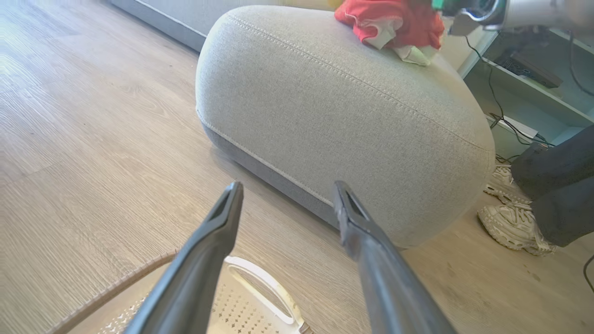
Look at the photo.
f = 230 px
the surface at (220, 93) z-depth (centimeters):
43.7
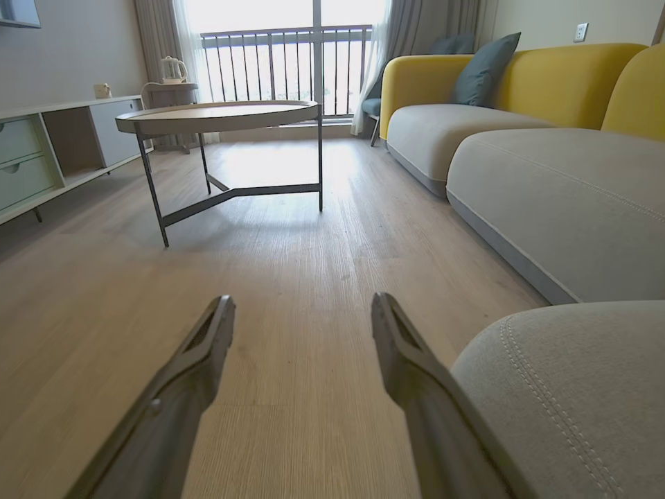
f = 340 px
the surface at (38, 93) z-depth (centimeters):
164.1
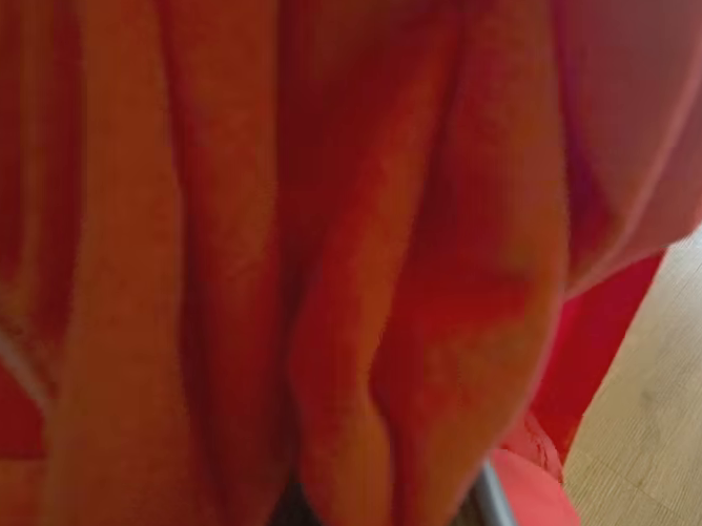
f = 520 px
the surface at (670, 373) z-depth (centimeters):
78.6
